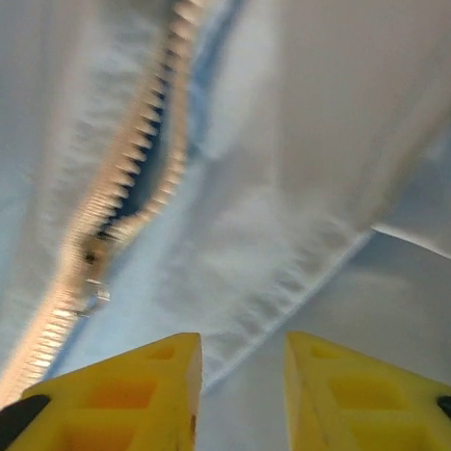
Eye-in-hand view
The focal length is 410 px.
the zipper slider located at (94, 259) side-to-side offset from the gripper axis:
left: 4.6 cm
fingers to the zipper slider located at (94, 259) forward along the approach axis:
3.7 cm
